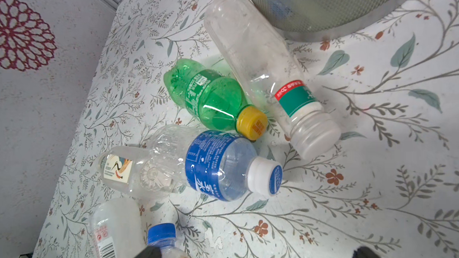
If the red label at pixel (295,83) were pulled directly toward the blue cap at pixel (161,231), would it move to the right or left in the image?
left
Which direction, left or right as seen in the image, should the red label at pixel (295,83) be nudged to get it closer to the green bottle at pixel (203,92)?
left
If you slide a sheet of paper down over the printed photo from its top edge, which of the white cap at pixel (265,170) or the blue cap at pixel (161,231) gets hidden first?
the white cap
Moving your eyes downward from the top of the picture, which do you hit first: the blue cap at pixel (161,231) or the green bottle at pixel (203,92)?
the green bottle
